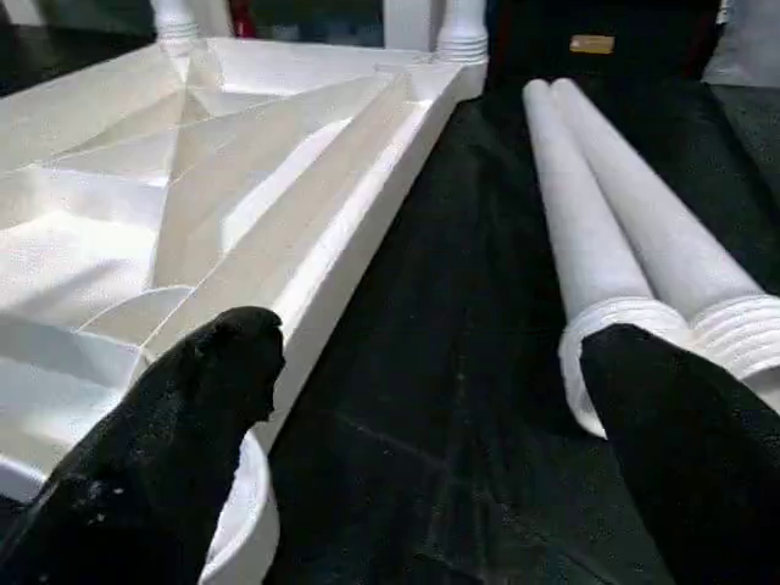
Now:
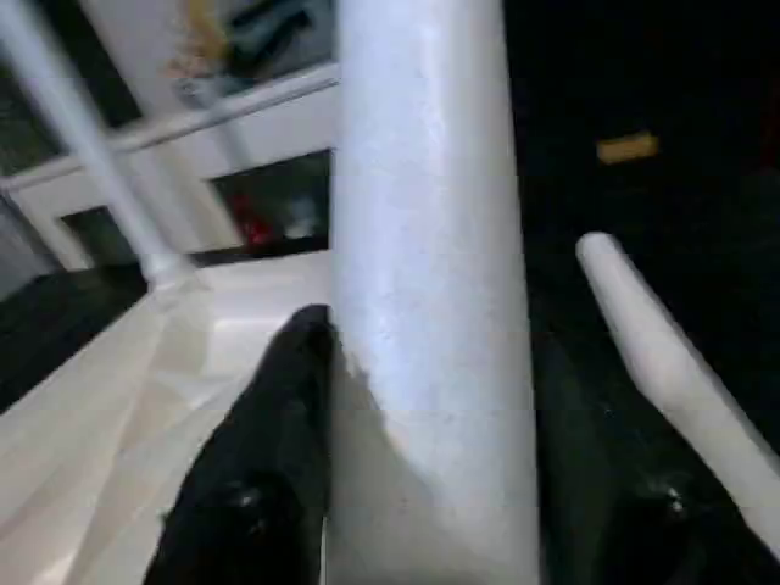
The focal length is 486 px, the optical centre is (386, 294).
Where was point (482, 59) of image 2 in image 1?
out of view
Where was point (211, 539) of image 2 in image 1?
on the gripper
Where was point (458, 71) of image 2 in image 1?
out of view
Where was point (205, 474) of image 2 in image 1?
on the gripper
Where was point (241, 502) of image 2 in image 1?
on the gripper
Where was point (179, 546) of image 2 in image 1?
on the gripper
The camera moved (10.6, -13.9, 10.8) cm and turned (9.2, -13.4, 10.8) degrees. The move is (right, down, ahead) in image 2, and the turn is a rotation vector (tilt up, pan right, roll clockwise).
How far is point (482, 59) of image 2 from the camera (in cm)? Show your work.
Match in image 1: out of view, so can't triangulate
Depth ~ 10.2 cm
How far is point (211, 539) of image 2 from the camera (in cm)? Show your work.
Match in image 1: it moves with the camera, so can't triangulate
Depth ~ 5.4 cm
